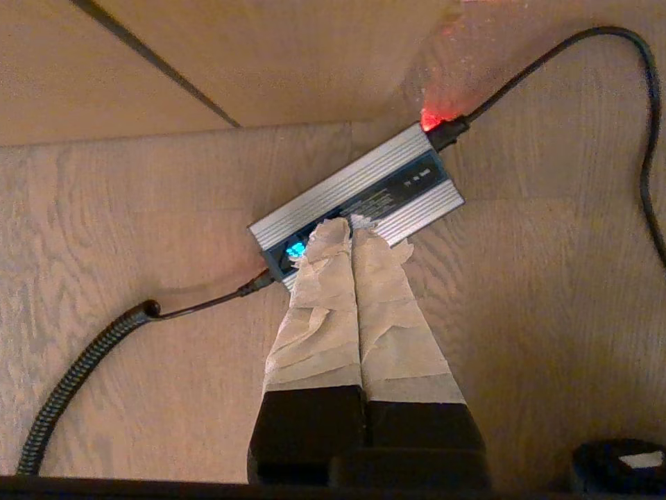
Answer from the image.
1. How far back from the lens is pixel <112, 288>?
550 mm
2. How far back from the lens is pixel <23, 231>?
538 mm
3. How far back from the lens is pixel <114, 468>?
577 mm
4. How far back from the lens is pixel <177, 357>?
564 mm
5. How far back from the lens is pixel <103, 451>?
575 mm
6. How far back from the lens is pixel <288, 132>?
534 mm
